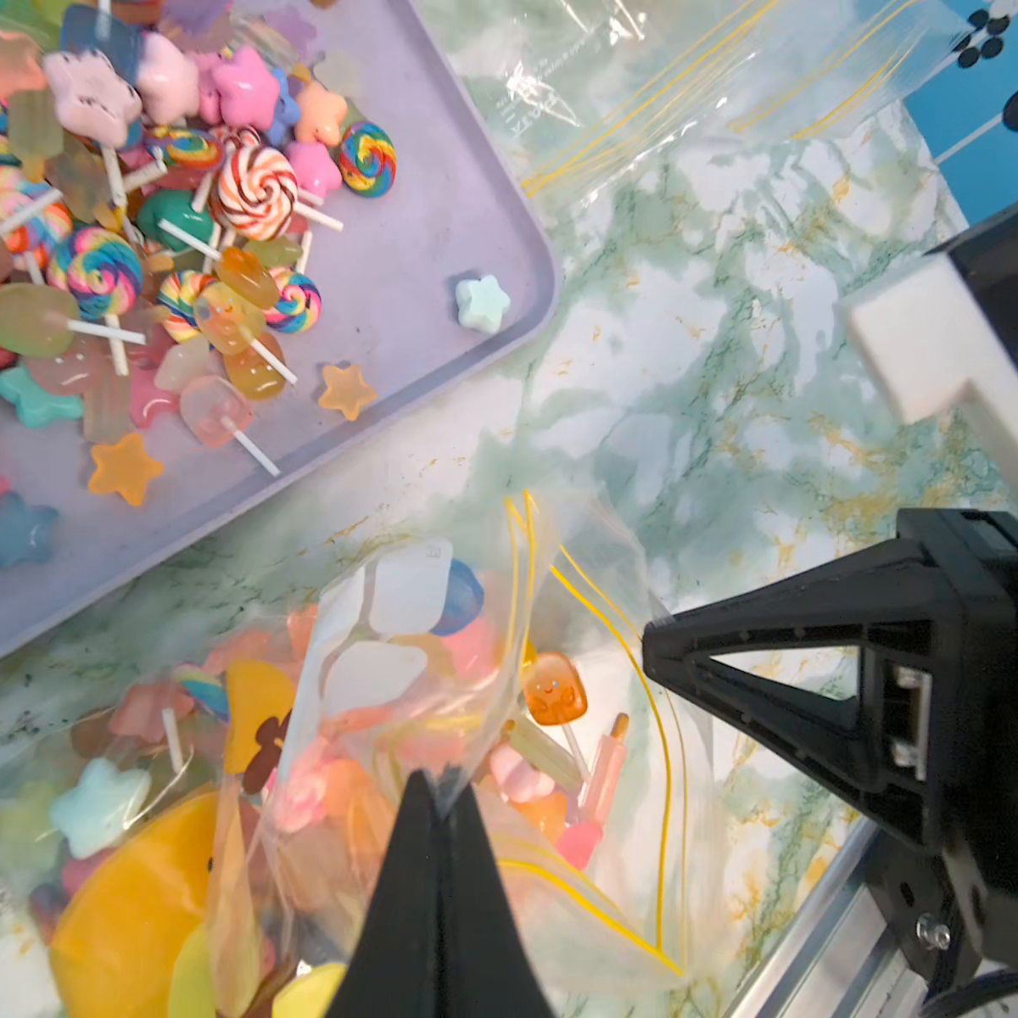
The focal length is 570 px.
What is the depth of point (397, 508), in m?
0.225
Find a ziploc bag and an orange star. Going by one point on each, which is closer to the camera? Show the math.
Ziploc bag: pixel (599, 79), depth ≈ 30.6 cm
Orange star: pixel (124, 468), depth ≈ 19.0 cm
Compare the depths: 19.0 < 30.6
Closer: orange star
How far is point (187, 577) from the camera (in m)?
0.195
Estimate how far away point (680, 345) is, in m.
0.293
